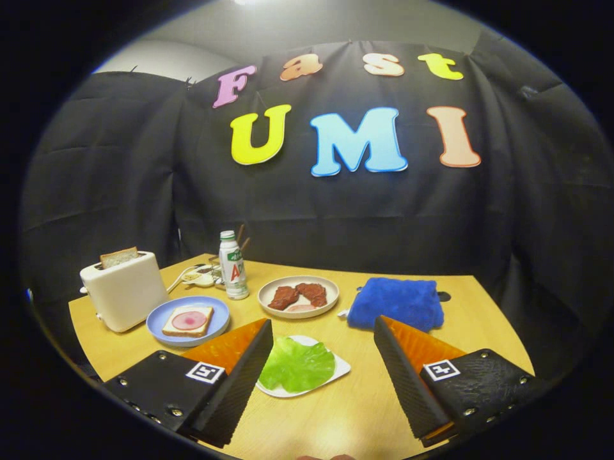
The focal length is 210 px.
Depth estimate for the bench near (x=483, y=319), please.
About 0.273 meters
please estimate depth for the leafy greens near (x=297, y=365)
About 0.239 meters
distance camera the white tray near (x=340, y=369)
About 0.236 meters
